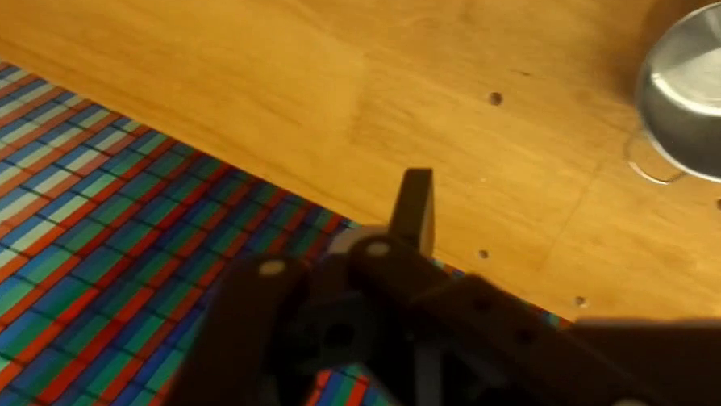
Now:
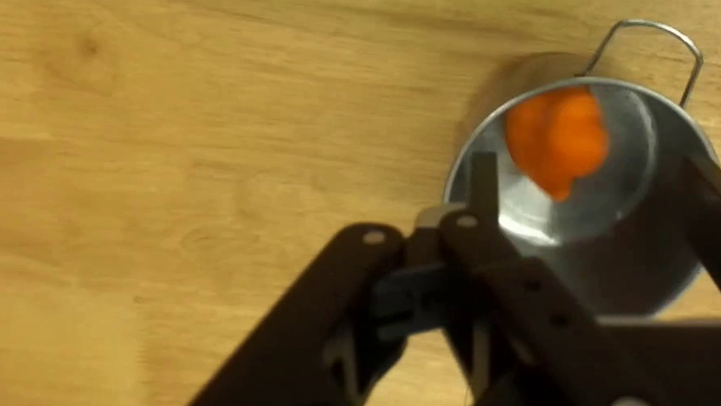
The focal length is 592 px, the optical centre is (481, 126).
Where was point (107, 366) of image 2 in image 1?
[330, 96]
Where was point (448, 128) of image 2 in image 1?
[643, 1]
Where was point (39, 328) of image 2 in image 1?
[292, 54]
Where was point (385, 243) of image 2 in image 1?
on the gripper
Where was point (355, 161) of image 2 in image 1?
[562, 4]
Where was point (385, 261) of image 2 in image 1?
on the gripper
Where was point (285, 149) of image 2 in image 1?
out of view
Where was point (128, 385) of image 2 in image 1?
[340, 114]
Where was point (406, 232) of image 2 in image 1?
[579, 69]
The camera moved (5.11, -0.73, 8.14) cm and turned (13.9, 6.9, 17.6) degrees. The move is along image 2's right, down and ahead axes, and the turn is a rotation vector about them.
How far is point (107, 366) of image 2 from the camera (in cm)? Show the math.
Same point in image 1: (330, 96)
Lens distortion: small
Corrected for the turn = (330, 96) rotated by (-13.9, -6.9, -17.6) degrees = (267, 303)
Disparity in x = 267 - 107 = 160 px
Pixels from centre = 267 - 481 = -214 px
Depth = (focal length × move right - pixels from centre × move ahead) / disparity = (592 × 5.11 - (-214) × 8.14) / 160 = (3025.12 - (-1741.96)) / 160 = 4767.08 / 160 = 29.8 cm
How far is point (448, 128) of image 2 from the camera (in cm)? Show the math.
Same point in image 1: (643, 1)
Lens distortion: small
Corrected for the turn = (643, 1) rotated by (-13.9, -6.9, -17.6) degrees = (544, 115)
Disparity in x = 544 - 448 = 96 px
Pixels from centre = 544 - 481 = 63 px
Depth = (focal length × move right - pixels from centre × move ahead) / disparity = (592 × 5.11 - 63 × 8.14) / 96 = (3025.12 - 512.82) / 96 = 2512.3 / 96 = 26.2 cm
